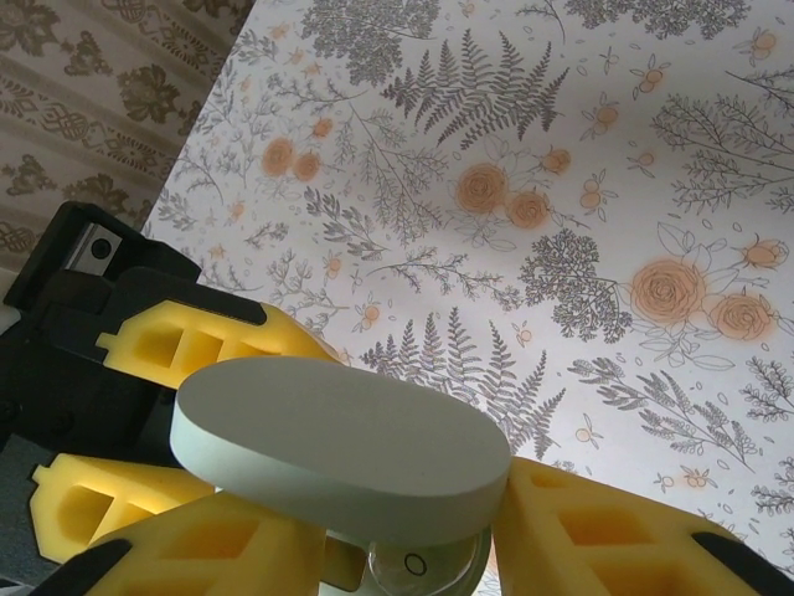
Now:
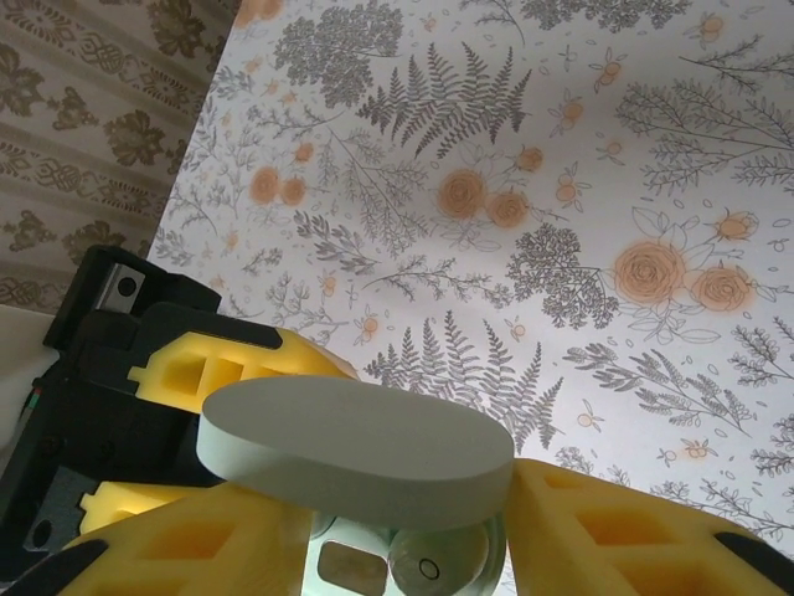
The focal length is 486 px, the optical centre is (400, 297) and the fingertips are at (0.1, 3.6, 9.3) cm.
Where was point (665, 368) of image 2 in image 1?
[673, 391]
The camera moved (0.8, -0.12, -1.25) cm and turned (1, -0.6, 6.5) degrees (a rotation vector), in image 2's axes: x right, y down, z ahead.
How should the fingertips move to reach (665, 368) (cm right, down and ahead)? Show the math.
Same point in image 1: (673, 391)
Lens distortion: small
Corrected for the turn = (673, 391) rotated by (-1, 0.6, -6.5) degrees = (690, 368)
Parallax in x = 690 - 665 = 25 px
Pixels from centre = 690 - 400 = 290 px
Depth = (focal length * move right - pixels from centre * move ahead) / parallax = (486 * 0.8 - 290 * (-1.25)) / 25 = (388.8 - (-362.5)) / 25 = 751.3 / 25 = 30.1 cm
Right of the camera = (x - centre x) * depth / focal length = (665 - 400) * 30.1 / 486 = 16.4 cm
Down from the camera = (y - centre y) * depth / focal length = (368 - 297) * 30.1 / 486 = 4.4 cm
From the fingertips = (right, down, depth) - fingertips = (16.4, 4.4, 30.1) - (0.1, 3.6, 9.3) = (16.3, 0.8, 20.8) cm
Between the fingers? no
